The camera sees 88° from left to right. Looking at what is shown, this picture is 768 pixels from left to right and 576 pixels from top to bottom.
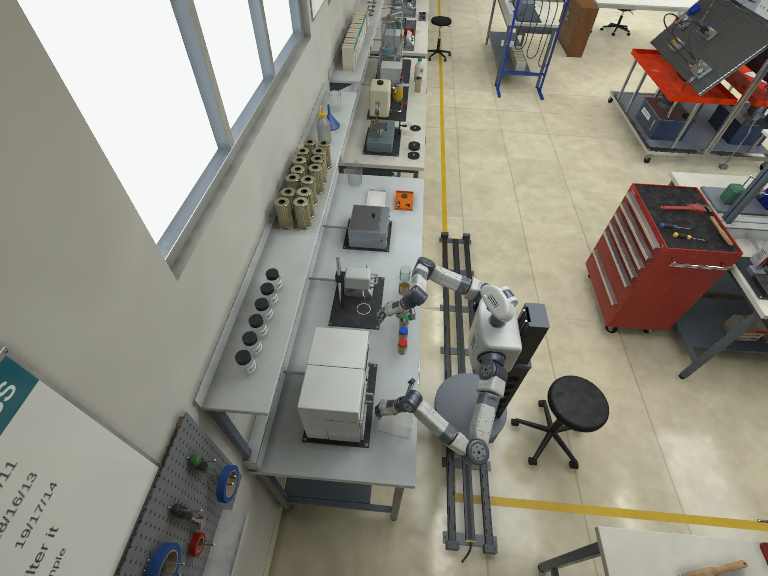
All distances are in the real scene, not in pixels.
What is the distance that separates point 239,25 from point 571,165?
14.115ft

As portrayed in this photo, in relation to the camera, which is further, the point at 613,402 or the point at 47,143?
the point at 613,402

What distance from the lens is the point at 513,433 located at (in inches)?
105.77

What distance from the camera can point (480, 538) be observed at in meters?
2.282

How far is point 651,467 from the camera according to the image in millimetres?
2564

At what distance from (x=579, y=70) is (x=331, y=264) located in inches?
251.68

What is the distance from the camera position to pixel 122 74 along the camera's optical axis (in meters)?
0.931

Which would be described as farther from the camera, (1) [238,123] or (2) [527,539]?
(2) [527,539]

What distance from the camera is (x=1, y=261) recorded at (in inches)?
23.26

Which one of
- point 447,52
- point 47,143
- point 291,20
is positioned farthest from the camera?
point 447,52

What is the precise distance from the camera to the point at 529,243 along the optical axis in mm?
3885

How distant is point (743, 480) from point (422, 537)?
81.51 inches

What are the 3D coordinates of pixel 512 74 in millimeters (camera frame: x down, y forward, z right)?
(-3188, 5982, 1919)

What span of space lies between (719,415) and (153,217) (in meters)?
3.594

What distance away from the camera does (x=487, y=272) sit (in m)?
3.627

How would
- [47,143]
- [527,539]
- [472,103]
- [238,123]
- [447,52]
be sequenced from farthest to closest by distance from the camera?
1. [447,52]
2. [472,103]
3. [527,539]
4. [238,123]
5. [47,143]

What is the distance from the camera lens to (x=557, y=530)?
2.327 m

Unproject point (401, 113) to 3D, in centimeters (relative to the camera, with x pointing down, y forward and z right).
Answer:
(-162.6, 373.3, 16.3)

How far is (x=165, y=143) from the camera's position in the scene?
1115mm

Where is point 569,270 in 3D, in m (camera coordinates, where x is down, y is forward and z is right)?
(-0.160, 3.664, 1.697)

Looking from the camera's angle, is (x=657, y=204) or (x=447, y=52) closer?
(x=657, y=204)

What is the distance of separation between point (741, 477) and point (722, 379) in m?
0.729

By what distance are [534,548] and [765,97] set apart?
16.497ft
